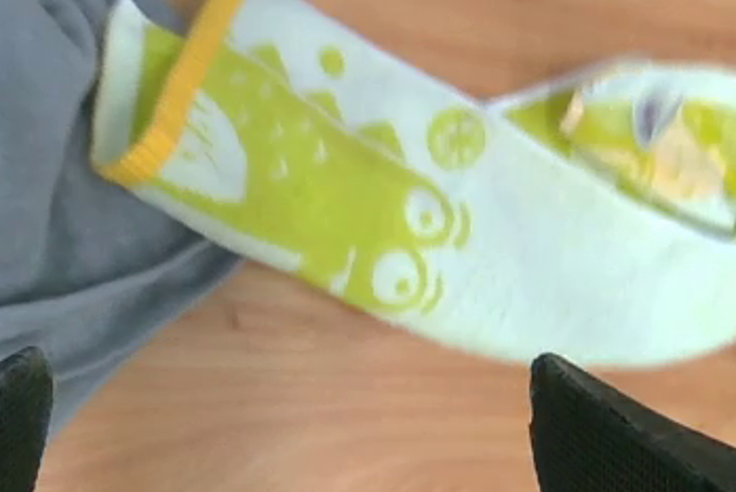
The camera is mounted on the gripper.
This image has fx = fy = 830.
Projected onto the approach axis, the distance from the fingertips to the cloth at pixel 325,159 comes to 0.19 meters.
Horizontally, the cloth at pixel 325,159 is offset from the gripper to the right.
